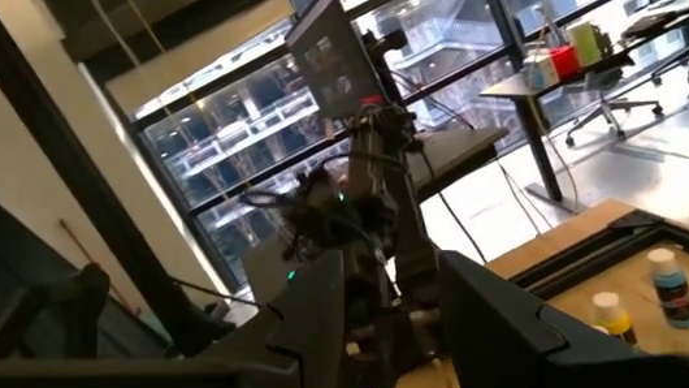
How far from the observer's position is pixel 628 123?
313.5cm

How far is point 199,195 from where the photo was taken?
3.685 m

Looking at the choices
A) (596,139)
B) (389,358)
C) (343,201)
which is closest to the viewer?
(389,358)

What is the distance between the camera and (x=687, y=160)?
2349mm

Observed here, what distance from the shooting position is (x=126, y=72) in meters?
3.370

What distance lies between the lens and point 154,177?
350.8cm

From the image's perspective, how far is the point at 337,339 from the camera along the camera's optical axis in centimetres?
8.7

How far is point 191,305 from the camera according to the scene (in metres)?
0.630

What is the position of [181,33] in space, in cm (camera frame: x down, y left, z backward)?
(-127.0, 129.0, -334.3)

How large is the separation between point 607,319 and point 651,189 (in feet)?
7.556

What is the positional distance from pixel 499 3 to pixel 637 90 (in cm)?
134.4

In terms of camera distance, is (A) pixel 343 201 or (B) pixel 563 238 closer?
(A) pixel 343 201

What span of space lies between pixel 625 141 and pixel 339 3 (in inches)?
110.17

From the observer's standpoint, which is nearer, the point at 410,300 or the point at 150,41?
the point at 410,300

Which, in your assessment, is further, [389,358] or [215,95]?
[215,95]

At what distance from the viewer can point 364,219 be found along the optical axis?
48.7 centimetres

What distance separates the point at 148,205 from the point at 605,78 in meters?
3.680

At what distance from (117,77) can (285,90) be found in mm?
1322

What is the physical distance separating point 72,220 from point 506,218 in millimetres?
3305

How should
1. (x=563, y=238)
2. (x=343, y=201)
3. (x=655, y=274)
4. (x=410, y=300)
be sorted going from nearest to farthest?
(x=343, y=201) < (x=655, y=274) < (x=410, y=300) < (x=563, y=238)

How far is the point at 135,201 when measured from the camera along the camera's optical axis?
339.4 centimetres

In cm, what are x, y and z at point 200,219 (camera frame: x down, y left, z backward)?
(22.1, 125.2, -370.6)

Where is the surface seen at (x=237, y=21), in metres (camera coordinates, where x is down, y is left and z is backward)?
(-1.376, 0.855, -3.366)
